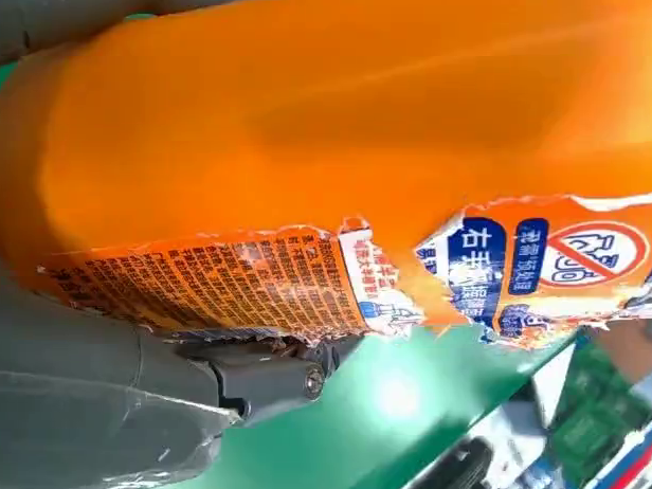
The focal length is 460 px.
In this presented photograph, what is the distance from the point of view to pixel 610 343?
0.780 metres

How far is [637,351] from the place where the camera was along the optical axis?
765mm

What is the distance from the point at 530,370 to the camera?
796 millimetres

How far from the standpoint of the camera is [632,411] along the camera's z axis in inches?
95.43

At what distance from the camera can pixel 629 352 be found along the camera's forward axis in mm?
770
